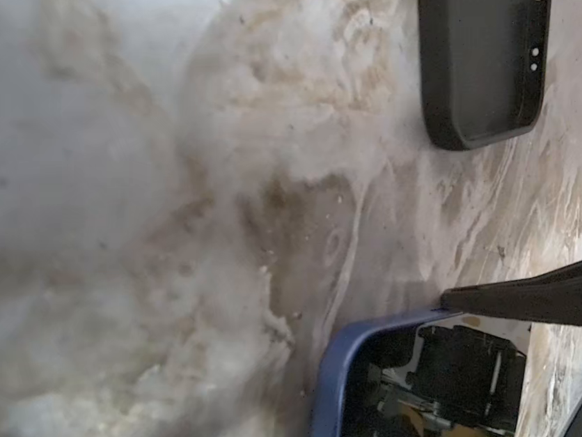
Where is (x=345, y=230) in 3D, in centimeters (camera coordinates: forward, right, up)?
(11.9, 1.4, -0.3)

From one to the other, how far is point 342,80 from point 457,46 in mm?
53

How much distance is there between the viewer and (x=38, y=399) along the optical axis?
0.076 metres

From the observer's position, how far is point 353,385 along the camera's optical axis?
110mm

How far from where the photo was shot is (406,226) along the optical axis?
13.7 centimetres

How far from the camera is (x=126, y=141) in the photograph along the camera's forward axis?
0.083m

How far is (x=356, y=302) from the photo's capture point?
0.123m

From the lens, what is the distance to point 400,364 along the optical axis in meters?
0.122

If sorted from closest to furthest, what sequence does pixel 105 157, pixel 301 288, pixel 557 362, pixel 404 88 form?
pixel 105 157 → pixel 301 288 → pixel 404 88 → pixel 557 362

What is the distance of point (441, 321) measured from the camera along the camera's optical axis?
0.135 metres

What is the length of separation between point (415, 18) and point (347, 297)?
74 millimetres

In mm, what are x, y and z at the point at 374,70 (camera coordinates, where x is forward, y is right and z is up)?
(122, 22, 34)

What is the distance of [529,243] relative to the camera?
20.8 cm

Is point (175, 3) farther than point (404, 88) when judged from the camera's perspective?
No

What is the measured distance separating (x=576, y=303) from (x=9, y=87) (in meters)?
0.125

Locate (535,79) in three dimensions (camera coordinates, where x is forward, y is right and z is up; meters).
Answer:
(0.177, 0.096, 0.051)

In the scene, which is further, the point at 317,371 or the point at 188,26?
the point at 317,371

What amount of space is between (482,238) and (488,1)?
7.6 cm

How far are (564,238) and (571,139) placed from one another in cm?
5.2

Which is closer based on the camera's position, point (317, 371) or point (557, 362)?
point (317, 371)

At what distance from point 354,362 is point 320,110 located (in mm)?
55

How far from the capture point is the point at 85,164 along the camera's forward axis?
7.9 cm

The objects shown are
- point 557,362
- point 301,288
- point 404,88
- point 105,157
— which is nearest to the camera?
point 105,157
